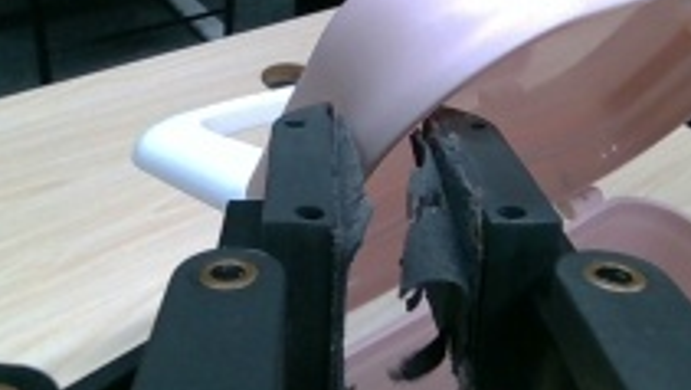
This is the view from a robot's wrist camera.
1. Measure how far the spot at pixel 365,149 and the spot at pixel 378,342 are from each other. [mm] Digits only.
147
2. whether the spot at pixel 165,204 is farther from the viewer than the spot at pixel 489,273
yes
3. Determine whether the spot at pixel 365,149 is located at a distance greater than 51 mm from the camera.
yes
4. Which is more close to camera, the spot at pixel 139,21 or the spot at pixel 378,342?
spot at pixel 378,342
